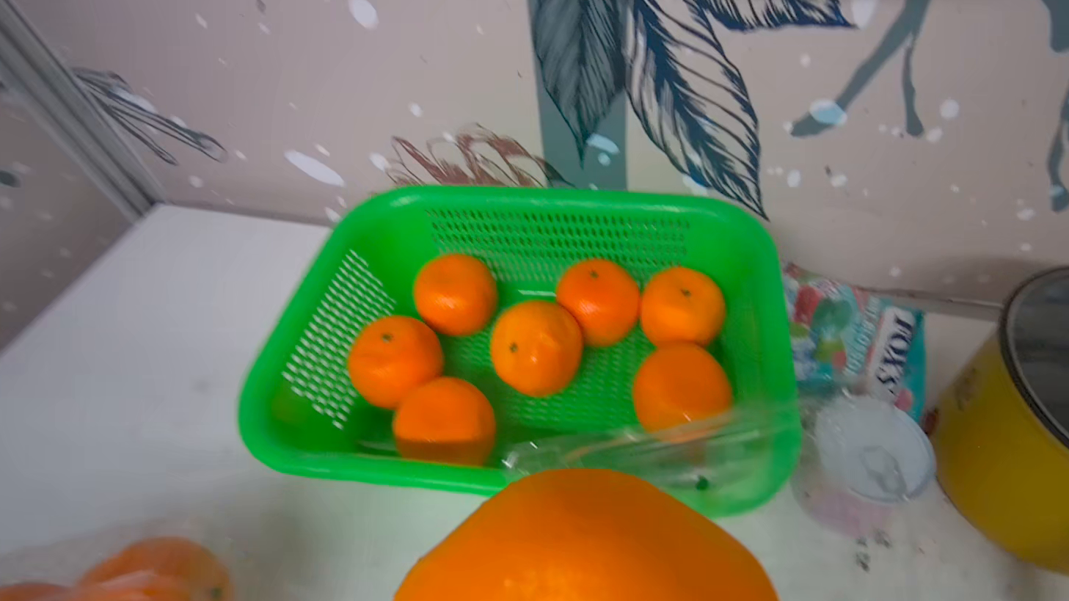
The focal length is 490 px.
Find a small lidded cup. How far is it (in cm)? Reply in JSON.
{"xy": [871, 456], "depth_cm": 33.2}
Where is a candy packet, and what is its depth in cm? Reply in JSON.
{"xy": [867, 342], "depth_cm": 41.9}
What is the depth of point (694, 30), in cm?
39.0
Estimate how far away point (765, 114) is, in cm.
42.4
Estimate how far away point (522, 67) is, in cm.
44.0
